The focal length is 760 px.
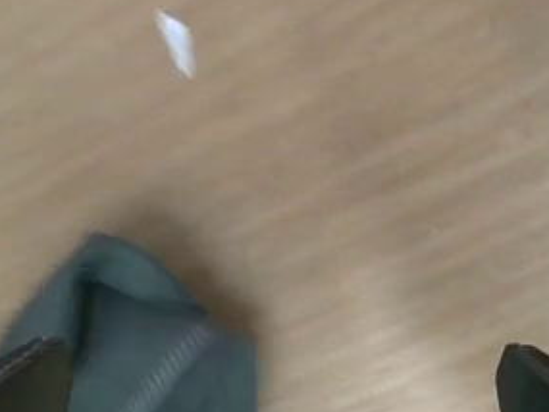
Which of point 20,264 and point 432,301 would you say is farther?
point 20,264

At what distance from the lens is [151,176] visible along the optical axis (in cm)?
35.3

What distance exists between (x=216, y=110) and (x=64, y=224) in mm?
93

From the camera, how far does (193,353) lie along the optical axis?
12.96 inches

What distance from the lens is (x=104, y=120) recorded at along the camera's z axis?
359mm

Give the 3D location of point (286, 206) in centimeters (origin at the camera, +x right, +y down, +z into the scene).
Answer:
(0.5, 0.1, 33.7)

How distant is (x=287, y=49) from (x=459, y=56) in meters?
0.074

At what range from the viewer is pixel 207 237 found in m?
0.346

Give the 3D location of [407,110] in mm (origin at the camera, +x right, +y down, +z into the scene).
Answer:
(57, -40, 324)

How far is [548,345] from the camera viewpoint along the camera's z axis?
0.309m

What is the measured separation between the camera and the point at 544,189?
1.017ft

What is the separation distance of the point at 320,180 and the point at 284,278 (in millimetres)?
47

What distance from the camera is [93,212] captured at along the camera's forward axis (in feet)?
1.183

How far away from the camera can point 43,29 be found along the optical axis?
36.8 centimetres

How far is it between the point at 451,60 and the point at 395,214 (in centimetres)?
6.8

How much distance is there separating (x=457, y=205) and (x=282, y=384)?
0.111m

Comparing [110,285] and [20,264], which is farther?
[20,264]

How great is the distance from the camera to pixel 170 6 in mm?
352

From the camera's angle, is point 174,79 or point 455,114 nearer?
point 455,114

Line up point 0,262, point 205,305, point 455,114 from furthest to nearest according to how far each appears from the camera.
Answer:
point 0,262
point 205,305
point 455,114

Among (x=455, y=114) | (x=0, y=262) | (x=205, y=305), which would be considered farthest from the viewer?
(x=0, y=262)

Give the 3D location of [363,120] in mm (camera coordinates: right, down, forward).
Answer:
(38, -36, 329)

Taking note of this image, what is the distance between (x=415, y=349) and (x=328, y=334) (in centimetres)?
3.9
